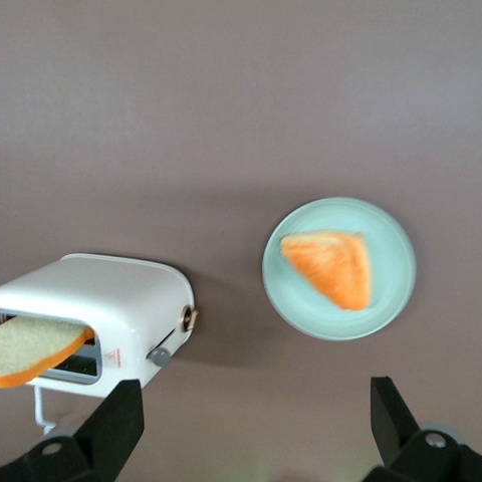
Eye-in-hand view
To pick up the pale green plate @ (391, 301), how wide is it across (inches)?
8.2 in
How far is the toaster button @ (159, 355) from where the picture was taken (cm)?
45.6 cm
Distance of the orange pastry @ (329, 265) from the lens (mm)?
501 mm
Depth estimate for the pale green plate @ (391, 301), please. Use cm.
53.4 cm
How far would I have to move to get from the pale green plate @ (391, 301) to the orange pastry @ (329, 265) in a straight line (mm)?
108 mm
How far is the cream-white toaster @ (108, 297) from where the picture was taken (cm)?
46.3 cm
